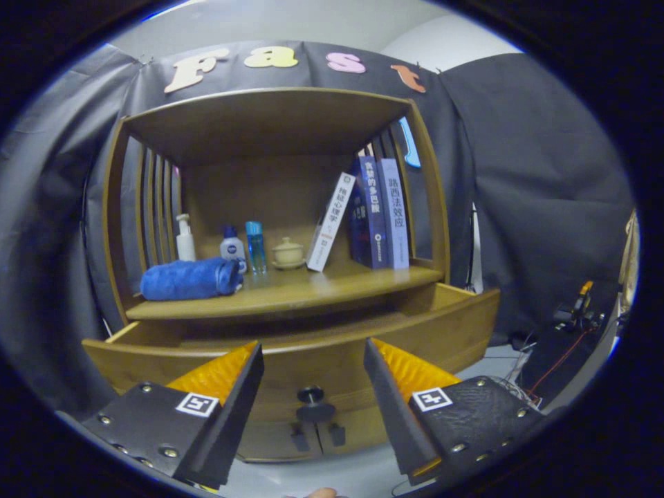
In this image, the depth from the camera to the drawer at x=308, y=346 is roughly 18.7 cm.
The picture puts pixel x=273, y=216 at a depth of 62.4 cm.
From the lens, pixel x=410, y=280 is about 34.4 cm away.
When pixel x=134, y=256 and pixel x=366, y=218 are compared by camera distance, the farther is pixel x=134, y=256.
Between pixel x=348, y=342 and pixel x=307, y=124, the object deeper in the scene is pixel x=307, y=124.
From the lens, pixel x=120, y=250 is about 23.0 cm away.
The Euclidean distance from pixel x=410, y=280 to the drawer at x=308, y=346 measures 21.9 cm.
